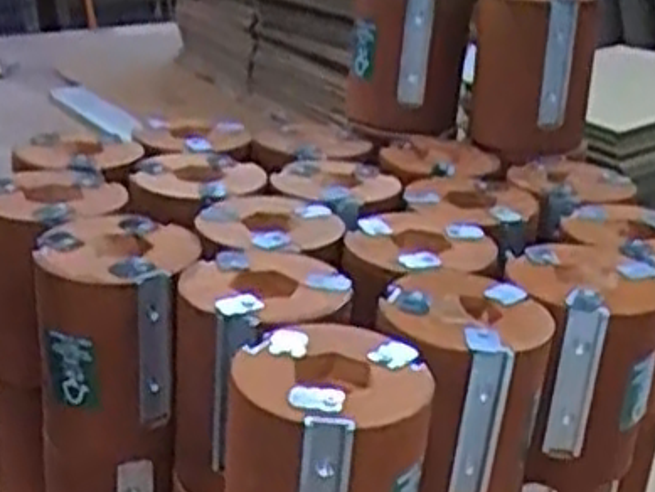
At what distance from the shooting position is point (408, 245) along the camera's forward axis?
54.8cm

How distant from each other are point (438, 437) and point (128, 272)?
166mm

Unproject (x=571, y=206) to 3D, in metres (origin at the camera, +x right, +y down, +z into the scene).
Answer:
(0.149, -0.024, 0.633)

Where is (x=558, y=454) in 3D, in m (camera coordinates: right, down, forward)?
(0.116, 0.105, 0.516)

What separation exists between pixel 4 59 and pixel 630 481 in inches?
68.10

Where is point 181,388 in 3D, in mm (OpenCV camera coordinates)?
(-71, 69, 497)

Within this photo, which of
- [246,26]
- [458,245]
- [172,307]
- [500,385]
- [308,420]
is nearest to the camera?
[308,420]

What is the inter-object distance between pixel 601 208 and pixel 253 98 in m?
1.180

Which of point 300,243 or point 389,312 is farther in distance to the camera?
point 300,243

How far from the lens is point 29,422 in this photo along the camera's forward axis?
0.601m

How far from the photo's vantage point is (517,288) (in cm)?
49.9

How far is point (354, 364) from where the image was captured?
423 mm

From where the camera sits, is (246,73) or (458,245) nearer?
(458,245)

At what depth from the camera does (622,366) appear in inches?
19.56

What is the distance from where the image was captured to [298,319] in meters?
0.458

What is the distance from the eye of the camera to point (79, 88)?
1.766 metres

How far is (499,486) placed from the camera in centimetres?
47.6

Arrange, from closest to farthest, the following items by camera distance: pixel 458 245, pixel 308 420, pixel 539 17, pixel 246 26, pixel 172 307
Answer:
pixel 308 420
pixel 172 307
pixel 458 245
pixel 539 17
pixel 246 26

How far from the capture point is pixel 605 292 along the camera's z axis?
1.700 ft

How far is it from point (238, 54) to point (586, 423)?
4.233 ft

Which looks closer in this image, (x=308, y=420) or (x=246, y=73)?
(x=308, y=420)

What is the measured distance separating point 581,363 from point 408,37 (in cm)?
31.2

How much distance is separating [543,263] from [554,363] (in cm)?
6.1
